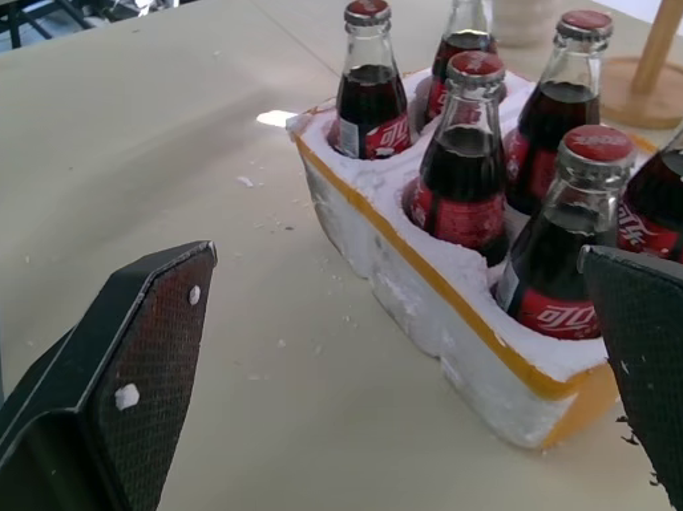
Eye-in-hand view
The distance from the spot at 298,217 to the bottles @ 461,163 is 210 mm.
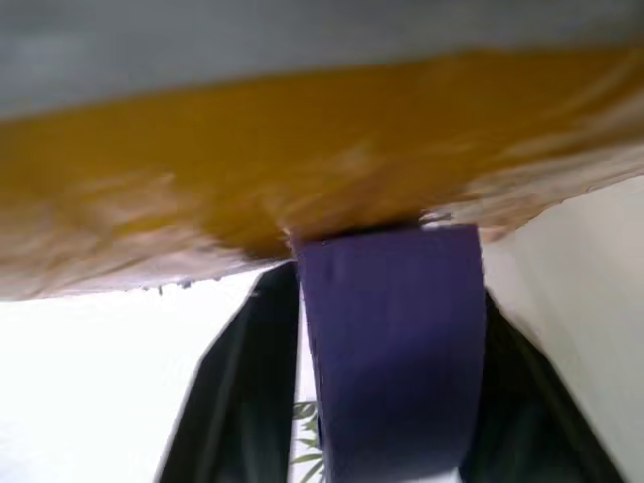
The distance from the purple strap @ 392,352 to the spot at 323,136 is 36 mm.
